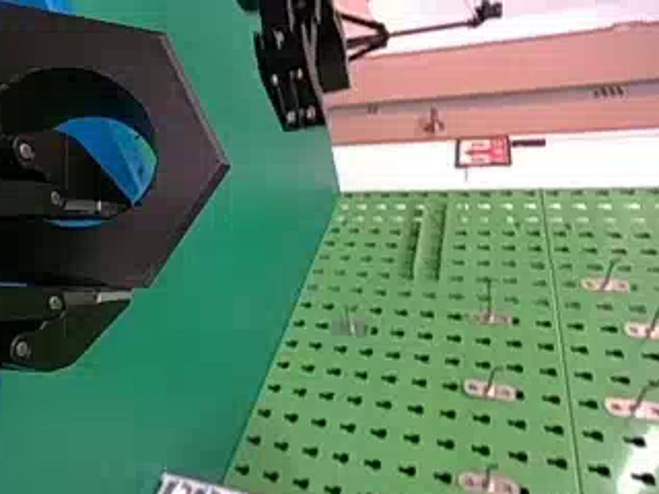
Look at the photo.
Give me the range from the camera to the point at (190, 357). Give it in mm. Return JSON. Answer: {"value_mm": 596}
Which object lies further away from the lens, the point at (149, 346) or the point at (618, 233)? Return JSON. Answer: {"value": "point at (618, 233)"}
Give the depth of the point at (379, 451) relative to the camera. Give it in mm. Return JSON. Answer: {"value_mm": 676}
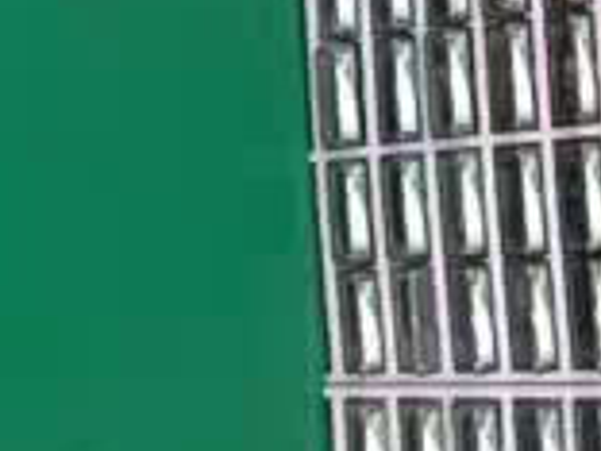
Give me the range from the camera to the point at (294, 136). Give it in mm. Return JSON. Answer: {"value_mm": 604}
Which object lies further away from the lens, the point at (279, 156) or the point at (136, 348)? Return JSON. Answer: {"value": "point at (279, 156)"}
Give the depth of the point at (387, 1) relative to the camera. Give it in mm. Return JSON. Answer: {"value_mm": 578}
